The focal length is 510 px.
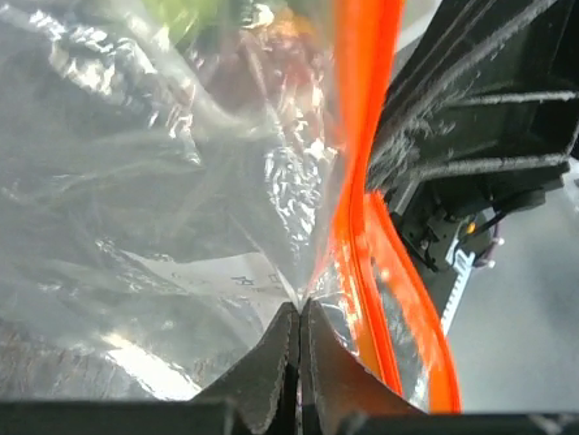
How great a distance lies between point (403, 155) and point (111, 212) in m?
0.27

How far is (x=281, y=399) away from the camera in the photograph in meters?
0.08

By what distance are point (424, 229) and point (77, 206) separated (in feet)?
1.17

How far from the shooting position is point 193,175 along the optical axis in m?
0.41

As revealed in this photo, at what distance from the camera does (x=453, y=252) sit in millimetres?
586

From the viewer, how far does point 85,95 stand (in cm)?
37.9

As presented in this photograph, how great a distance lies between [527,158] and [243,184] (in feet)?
0.90

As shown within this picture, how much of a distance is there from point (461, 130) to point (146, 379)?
0.922 ft

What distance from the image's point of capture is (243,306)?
41.0 cm

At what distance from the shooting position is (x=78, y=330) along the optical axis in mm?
335

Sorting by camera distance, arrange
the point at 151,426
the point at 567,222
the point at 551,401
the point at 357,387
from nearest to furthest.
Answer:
the point at 151,426 < the point at 357,387 < the point at 551,401 < the point at 567,222

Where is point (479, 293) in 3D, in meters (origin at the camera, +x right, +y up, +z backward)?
(0.227, -0.091, -0.598)

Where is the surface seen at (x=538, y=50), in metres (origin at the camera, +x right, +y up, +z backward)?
(0.077, 0.052, -0.158)

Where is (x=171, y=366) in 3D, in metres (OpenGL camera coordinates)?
(-0.085, -0.107, -0.362)

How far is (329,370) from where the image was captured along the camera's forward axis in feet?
0.30

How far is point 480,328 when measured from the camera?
0.58m

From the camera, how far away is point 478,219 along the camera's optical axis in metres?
0.63

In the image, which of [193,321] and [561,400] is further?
[561,400]

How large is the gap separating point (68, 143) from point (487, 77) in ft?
1.00

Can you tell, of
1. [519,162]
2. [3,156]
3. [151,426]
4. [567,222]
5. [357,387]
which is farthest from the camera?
[567,222]

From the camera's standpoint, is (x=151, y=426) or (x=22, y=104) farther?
(x=22, y=104)

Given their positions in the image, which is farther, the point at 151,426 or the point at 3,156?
the point at 3,156

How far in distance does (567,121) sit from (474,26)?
0.163 ft
